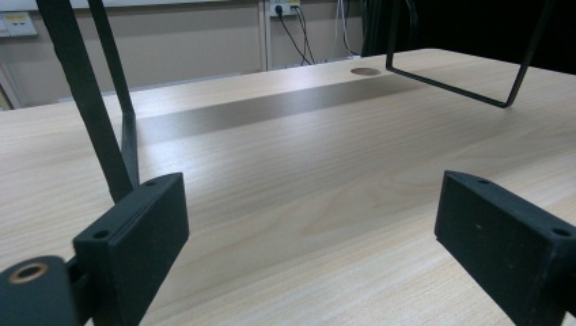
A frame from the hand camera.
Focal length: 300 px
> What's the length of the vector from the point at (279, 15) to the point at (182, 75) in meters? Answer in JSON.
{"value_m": 0.57}
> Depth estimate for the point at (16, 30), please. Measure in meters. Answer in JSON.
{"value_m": 1.08}
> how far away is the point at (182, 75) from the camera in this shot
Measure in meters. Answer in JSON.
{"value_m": 1.43}
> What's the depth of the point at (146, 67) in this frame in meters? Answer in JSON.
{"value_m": 1.34}
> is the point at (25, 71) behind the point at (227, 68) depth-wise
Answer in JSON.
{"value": false}
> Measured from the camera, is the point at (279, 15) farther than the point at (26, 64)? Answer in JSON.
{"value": true}
